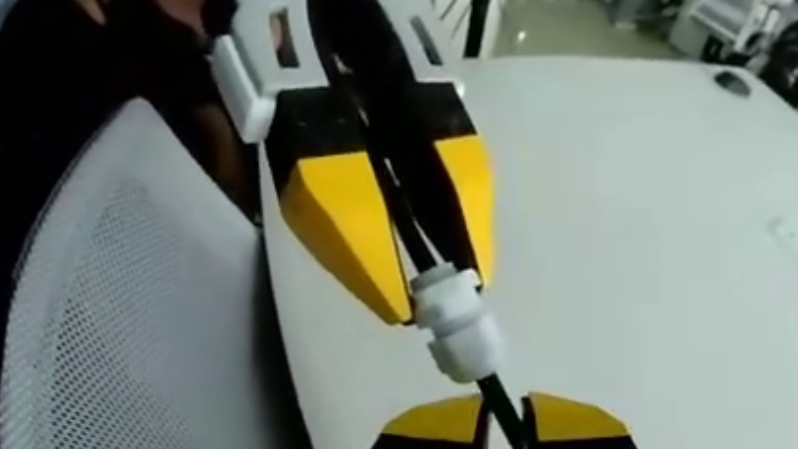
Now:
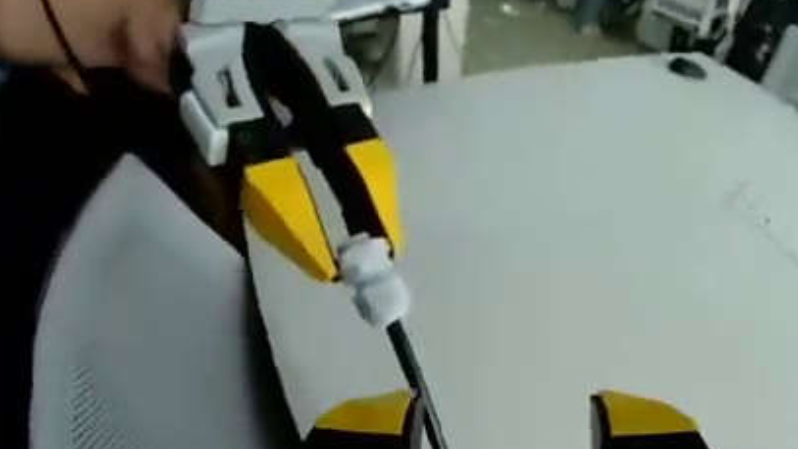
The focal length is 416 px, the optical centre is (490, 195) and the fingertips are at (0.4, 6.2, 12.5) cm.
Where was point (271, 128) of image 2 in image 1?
[338, 105]
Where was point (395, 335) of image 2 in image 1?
[488, 384]
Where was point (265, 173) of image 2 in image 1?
[326, 170]
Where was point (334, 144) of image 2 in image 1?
[419, 136]
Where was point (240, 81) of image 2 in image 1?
[300, 32]
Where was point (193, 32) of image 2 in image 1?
out of view
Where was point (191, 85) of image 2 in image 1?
[231, 27]
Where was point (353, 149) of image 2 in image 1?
[445, 147]
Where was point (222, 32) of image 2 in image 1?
out of view
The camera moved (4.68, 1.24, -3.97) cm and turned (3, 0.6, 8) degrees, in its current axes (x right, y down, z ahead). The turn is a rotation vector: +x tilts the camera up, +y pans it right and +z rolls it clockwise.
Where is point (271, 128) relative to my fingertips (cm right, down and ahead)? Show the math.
Match in image 1: (338, 105)
Lens distortion: too large to triangulate
Estimated depth: about 14.7 cm
Right of the camera: about -8.7 cm
Down from the camera: about -2.7 cm
Offset = (right, down, depth) - fingertips = (-8.7, -2.7, 14.7) - (0.4, 6.2, 12.5) = (-9.1, -8.9, 2.2) cm
Between the fingers? no
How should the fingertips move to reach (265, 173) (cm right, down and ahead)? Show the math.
Match in image 1: (326, 170)
Lens distortion: too large to triangulate
Estimated depth: about 13.7 cm
Right of the camera: about -8.3 cm
Down from the camera: about -0.8 cm
Offset = (right, down, depth) - fingertips = (-8.3, -0.8, 13.7) - (0.4, 6.2, 12.5) = (-8.7, -7.0, 1.2) cm
Between the fingers? no
